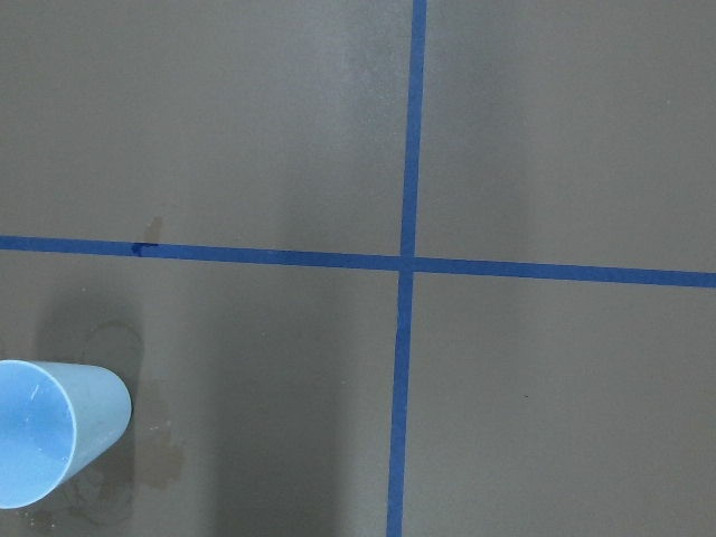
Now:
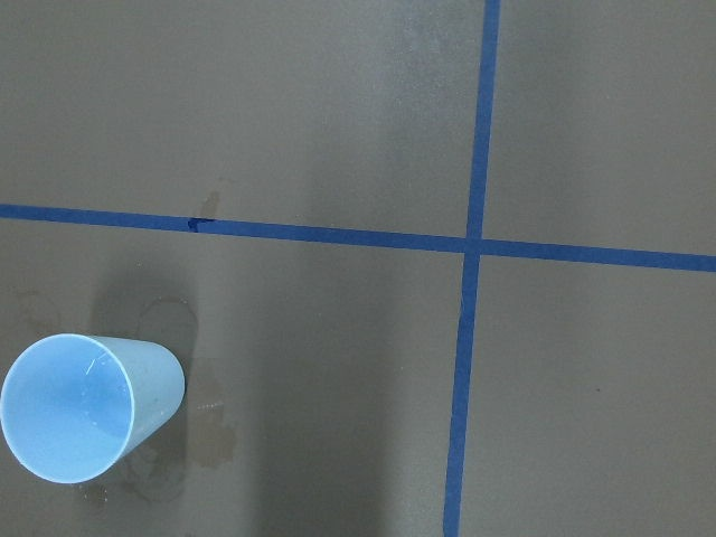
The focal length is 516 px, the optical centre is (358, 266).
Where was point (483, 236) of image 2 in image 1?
[416, 254]
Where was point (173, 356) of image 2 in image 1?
[119, 379]
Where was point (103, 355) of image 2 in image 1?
[46, 380]
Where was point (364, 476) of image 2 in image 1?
[309, 488]
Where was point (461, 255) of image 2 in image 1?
[396, 273]
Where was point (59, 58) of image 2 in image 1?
[2, 90]
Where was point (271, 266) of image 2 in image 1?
[214, 288]
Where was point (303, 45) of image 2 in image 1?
[242, 76]
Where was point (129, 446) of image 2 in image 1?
[72, 470]
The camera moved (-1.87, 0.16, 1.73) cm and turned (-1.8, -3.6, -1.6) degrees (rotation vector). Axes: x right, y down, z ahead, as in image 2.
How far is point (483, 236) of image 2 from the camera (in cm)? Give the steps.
In image 1: (416, 254)
Lens distortion: small
With the camera's turn undone = (416, 254) rotated by (1.8, 3.6, 1.6) degrees = (450, 240)
Shift in x = 450 - 483 = -33 px
Pixels from centre = 450 - 358 = 92 px
Depth = (focal length * move right - pixels from centre * move ahead) / shift = (516 * (-1.87) - 92 * 1.73) / (-33) = (-964.92 - 159.16) / (-33) = -1124.08 / (-33) = 34.1 cm
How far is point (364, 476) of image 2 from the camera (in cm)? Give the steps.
In image 1: (309, 488)
Lens distortion: small
With the camera's turn undone = (309, 488) rotated by (1.8, 3.6, 1.6) degrees = (336, 467)
Shift in x = 336 - 364 = -28 px
Pixels from centre = 336 - 358 = -22 px
Depth = (focal length * move right - pixels from centre * move ahead) / shift = (516 * (-1.87) - (-22) * 1.73) / (-28) = (-964.92 - (-38.06)) / (-28) = -926.86 / (-28) = 33.1 cm
